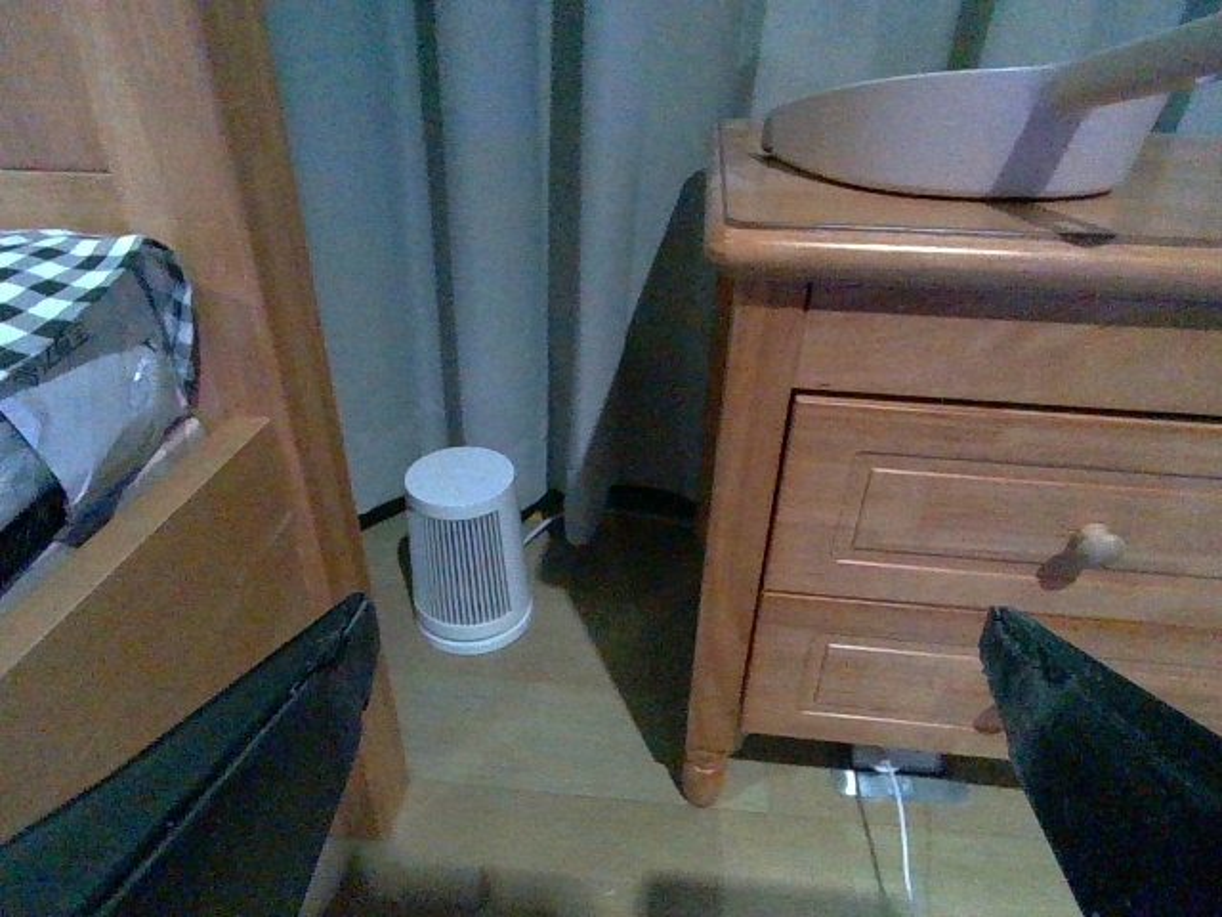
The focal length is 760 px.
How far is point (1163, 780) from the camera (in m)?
0.069
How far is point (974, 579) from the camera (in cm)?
47.8
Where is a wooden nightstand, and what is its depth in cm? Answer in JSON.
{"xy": [917, 497], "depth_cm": 44.9}
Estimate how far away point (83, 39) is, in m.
0.313
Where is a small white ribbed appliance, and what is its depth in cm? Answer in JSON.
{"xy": [468, 549], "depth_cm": 76.5}
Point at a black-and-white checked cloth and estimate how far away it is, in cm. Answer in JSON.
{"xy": [69, 283], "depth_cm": 31.4}
